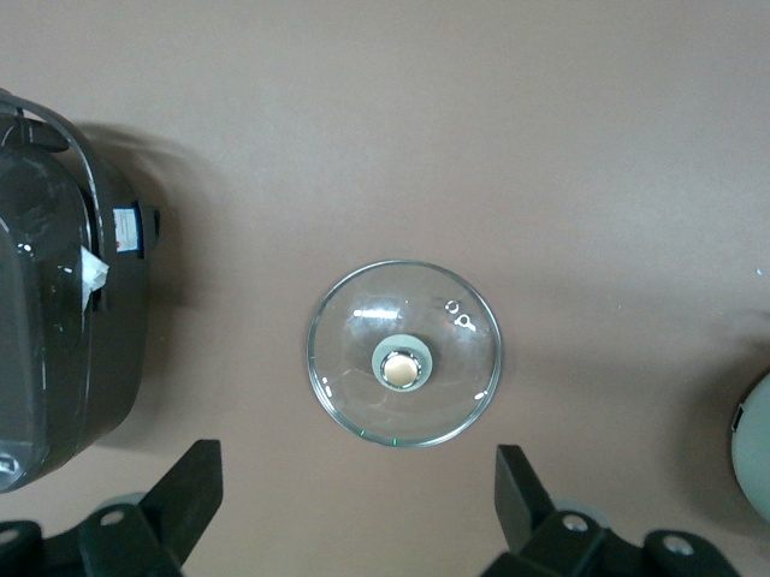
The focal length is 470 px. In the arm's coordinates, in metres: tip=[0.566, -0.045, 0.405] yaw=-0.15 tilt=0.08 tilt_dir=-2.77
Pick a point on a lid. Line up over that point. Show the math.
Lid: at (404, 341)
Spot straight below the gripper: (404, 301)
Gap right in the image ≈ 0.001 m
Gap up in the image ≈ -0.042 m
Image right, in the arm's axes = (cos(yaw), sin(yaw)) = (cos(-0.15), sin(-0.15)) = (0.989, -0.149)
Image up, in the arm's axes = (-sin(yaw), cos(yaw)) = (0.149, 0.989)
Move = gap right × image right + gap up × image up = 0.001 × (0.989, -0.149) + (-0.042) × (0.149, 0.989) = (-0.005, -0.042) m
Goal = tip + move = (0.566, -0.045) + (-0.005, -0.042) = (0.561, -0.087) m
Distance to move = √((-0.005)² + (-0.042)²) = 0.042 m
Lined up already (within 0.02 m)? 0.042 ≥ 0.02, so no
